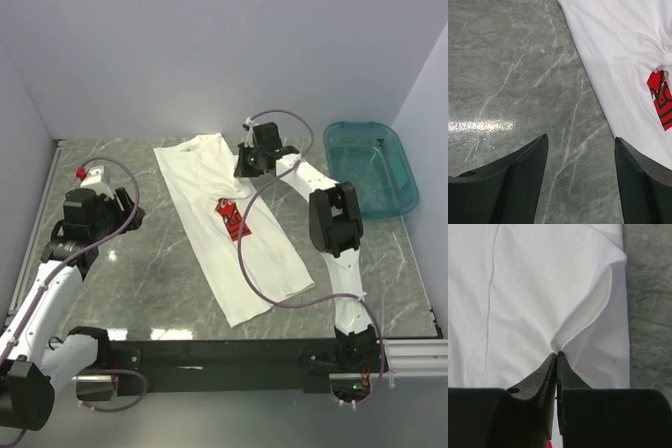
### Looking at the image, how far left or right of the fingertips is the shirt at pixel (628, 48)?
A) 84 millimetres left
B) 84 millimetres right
B

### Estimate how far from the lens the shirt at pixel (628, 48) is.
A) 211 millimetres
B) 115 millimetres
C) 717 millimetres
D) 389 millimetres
D

